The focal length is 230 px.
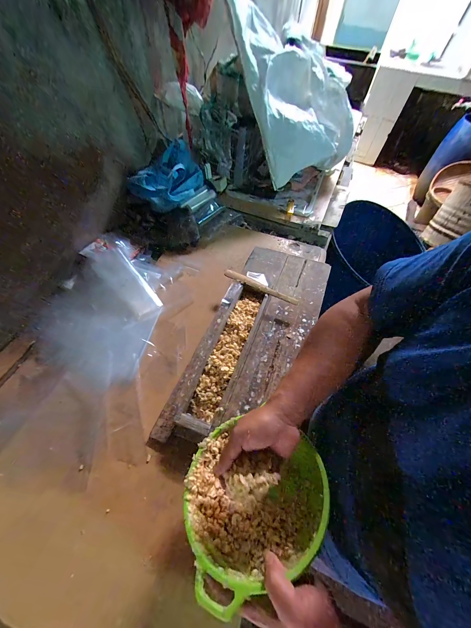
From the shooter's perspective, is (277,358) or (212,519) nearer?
(212,519)

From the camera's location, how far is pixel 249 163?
0.935m

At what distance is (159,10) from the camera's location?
56.5cm

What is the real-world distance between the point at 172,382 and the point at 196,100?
0.884m

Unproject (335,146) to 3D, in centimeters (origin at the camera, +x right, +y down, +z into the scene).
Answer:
(41.0, -68.1, 96.2)

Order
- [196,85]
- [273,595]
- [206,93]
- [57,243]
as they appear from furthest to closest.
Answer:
[196,85], [206,93], [57,243], [273,595]

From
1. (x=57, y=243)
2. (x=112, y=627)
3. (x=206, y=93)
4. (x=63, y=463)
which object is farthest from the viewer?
(x=206, y=93)

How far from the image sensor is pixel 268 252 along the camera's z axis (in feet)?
2.635

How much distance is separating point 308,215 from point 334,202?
0.214 m

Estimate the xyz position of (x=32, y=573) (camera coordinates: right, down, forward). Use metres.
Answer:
(-0.328, 0.421, 0.380)

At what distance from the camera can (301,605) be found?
235mm

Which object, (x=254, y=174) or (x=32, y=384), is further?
(x=254, y=174)

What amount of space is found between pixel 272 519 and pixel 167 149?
987 mm

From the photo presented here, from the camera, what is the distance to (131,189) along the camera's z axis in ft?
2.470

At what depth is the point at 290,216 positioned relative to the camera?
89.8 centimetres

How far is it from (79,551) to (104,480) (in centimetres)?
9.9

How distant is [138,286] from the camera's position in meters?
0.674

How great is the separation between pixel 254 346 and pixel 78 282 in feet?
1.718

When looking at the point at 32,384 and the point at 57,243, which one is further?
the point at 57,243

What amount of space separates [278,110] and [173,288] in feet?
2.238

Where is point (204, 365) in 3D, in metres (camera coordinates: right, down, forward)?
(-0.072, 0.122, 0.543)

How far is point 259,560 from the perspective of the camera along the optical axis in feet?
1.071

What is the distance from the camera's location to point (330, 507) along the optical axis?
30.2 cm
